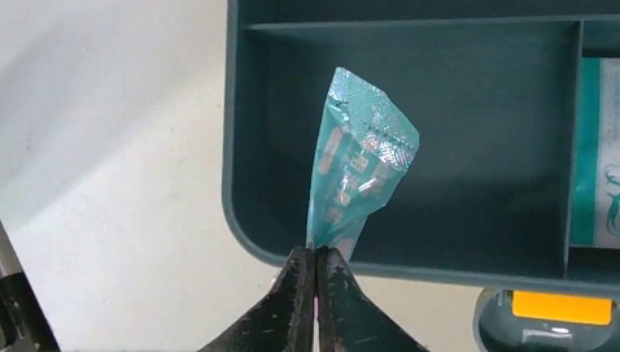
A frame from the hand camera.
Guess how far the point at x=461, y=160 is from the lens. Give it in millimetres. 186
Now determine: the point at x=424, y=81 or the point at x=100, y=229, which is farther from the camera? point at x=100, y=229
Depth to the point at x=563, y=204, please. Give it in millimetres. 166
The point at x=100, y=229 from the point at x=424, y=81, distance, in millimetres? 246
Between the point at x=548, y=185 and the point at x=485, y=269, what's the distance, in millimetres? 38
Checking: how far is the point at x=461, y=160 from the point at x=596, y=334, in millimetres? 69
